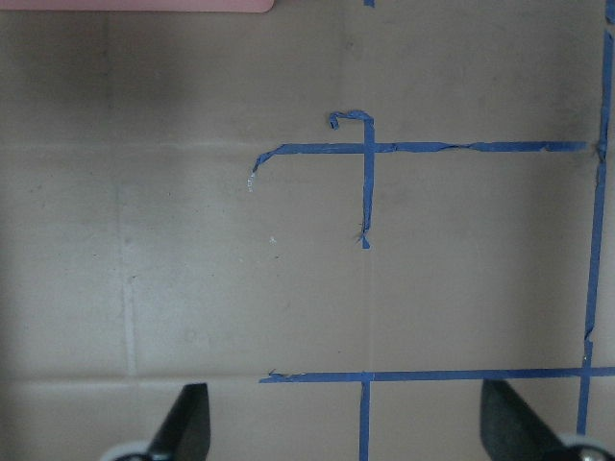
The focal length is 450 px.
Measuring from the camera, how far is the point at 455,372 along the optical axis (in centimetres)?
48.2

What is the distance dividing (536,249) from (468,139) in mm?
136

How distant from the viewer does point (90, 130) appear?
17.36 inches

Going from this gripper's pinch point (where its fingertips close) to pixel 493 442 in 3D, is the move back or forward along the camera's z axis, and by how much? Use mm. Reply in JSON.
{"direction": "back", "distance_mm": 26}

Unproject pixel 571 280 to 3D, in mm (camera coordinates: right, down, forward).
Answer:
(276, 53, 470)

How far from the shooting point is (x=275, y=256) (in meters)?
0.462

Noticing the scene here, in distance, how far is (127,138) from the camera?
44.3 cm

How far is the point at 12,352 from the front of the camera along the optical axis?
0.471m

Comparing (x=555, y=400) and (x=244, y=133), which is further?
(x=555, y=400)

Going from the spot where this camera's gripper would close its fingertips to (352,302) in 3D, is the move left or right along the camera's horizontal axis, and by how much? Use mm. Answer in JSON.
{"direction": "right", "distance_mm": 33}

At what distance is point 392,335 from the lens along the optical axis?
0.475 m

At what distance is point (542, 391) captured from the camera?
0.487m

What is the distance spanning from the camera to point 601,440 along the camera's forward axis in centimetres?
49.7

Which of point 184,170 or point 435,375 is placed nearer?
point 184,170

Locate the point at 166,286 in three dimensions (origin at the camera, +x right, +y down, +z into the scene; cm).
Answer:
(-14.8, 5.8, 46.4)

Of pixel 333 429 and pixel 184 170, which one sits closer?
pixel 184 170

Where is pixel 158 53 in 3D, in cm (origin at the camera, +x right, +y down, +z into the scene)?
(-14.6, -17.2, 43.2)

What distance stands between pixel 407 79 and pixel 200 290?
0.299 meters

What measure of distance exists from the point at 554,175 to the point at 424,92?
0.159 metres

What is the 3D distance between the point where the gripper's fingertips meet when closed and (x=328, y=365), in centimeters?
33.0

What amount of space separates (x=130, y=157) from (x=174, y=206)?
6.4cm

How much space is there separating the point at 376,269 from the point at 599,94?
0.929ft

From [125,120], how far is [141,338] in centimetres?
22.5

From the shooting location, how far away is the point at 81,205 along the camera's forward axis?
1.479ft

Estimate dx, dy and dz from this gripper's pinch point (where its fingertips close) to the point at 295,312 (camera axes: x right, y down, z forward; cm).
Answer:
(-2.6, 2.9, 31.0)
